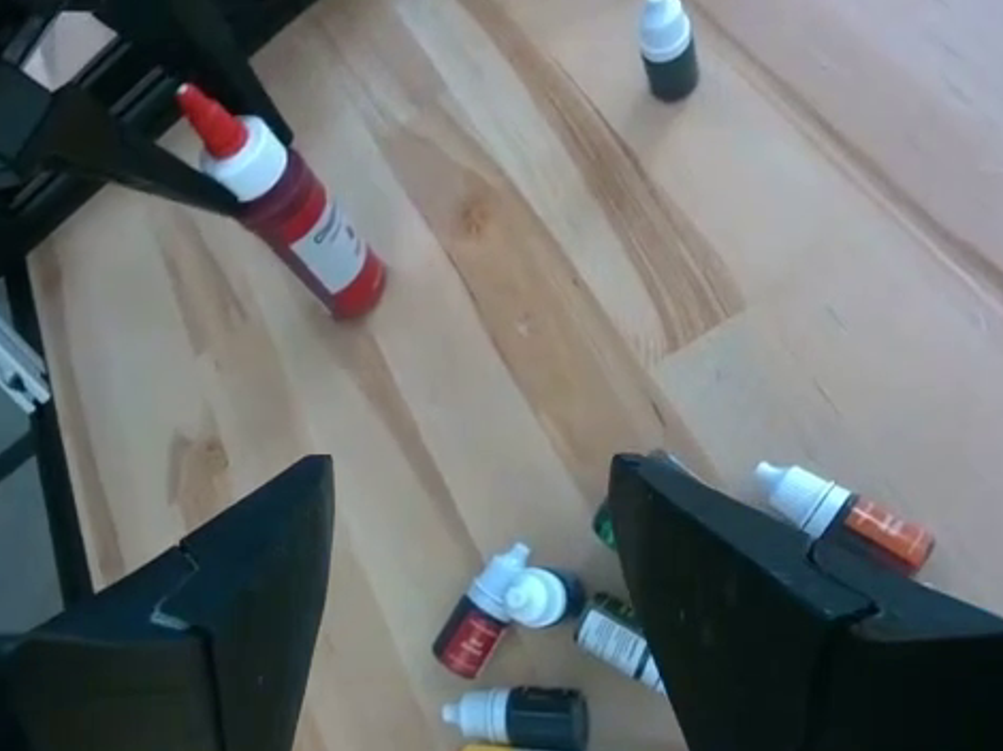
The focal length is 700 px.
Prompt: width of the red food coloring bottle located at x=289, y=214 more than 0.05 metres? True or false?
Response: false

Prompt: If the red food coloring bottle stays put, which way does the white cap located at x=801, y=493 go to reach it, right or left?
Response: left

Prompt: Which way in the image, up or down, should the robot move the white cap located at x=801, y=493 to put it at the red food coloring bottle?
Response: up

